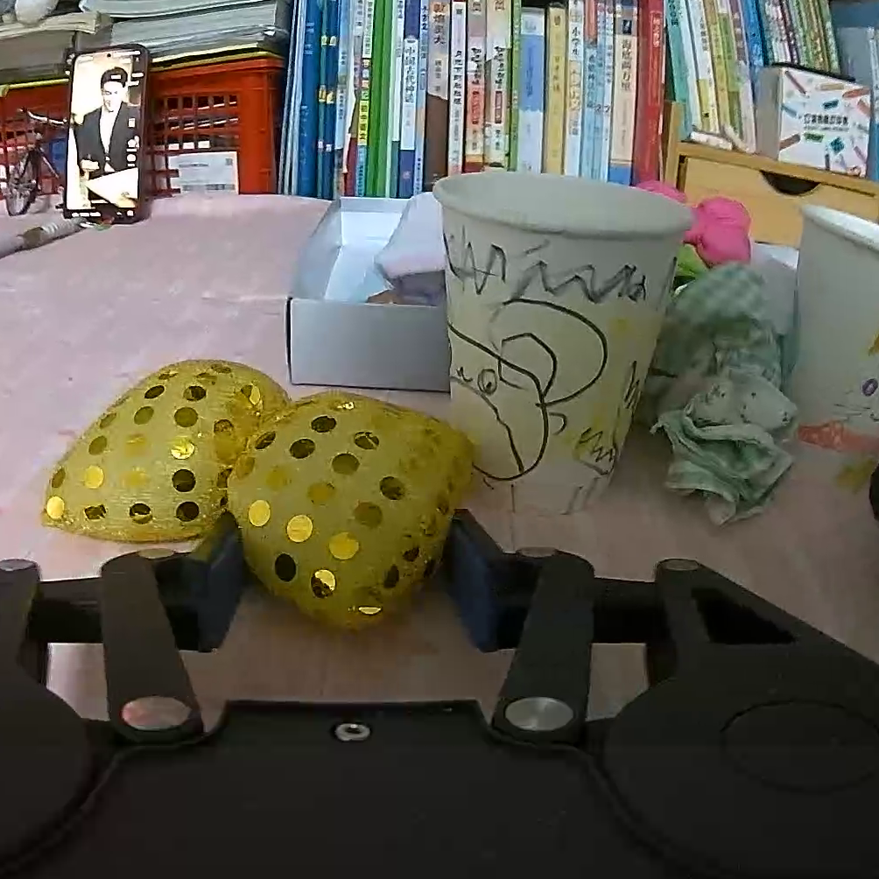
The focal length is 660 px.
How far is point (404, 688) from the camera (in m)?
0.128
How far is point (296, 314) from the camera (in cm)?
23.9
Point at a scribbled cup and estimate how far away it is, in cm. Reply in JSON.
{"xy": [558, 349], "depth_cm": 15.7}
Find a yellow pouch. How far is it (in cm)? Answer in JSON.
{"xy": [348, 507], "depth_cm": 12.8}
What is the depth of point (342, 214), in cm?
44.0
